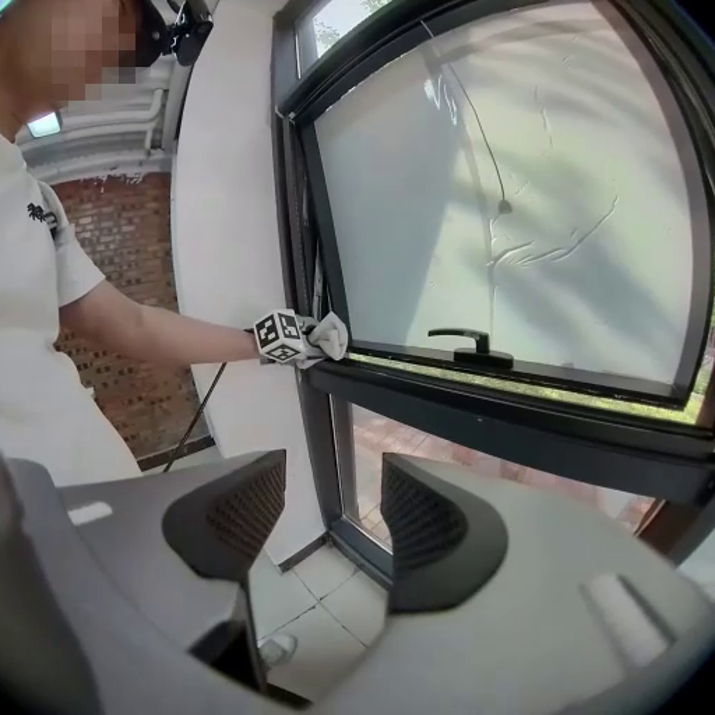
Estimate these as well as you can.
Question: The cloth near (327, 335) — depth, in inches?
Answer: 18.2 inches

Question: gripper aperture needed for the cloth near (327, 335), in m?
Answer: 0.091 metres

